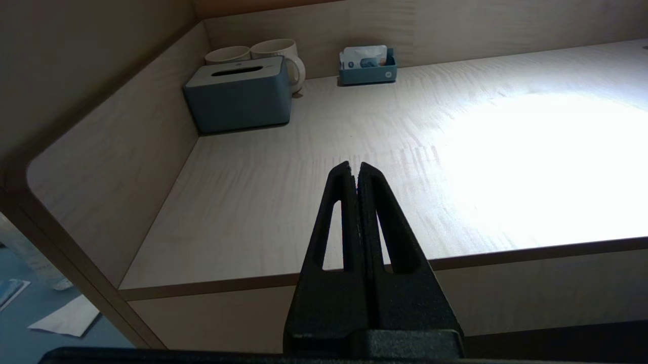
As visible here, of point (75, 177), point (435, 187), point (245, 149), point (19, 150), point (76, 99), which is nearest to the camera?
point (19, 150)

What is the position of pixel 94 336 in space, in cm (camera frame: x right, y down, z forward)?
(-40.4, 26.4, 57.3)

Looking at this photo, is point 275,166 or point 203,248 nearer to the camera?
point 203,248

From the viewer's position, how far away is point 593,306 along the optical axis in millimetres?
386

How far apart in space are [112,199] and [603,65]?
0.857 m

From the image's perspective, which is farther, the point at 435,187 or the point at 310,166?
the point at 310,166

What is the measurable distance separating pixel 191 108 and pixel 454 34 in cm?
56.2

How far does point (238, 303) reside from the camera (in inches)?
14.08

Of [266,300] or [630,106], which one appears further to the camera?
[630,106]

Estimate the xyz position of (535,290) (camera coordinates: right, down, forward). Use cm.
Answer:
(23.6, 11.6, 36.2)

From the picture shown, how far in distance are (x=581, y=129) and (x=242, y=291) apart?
516mm

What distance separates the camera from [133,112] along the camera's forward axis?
0.404m

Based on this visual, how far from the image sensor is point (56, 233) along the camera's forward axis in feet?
0.935

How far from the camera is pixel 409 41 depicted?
708 millimetres

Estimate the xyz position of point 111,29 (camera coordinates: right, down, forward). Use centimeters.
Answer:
(-26.5, -19.6, 40.4)

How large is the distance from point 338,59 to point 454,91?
263mm

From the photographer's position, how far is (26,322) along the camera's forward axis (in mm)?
609

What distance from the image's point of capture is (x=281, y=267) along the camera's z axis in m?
0.341

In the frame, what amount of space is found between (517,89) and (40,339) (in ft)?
3.172

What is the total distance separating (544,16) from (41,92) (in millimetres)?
859

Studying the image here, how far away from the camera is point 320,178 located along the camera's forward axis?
452mm

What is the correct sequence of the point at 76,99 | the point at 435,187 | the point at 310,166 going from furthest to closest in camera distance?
1. the point at 310,166
2. the point at 435,187
3. the point at 76,99

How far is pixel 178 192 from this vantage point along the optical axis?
467 mm
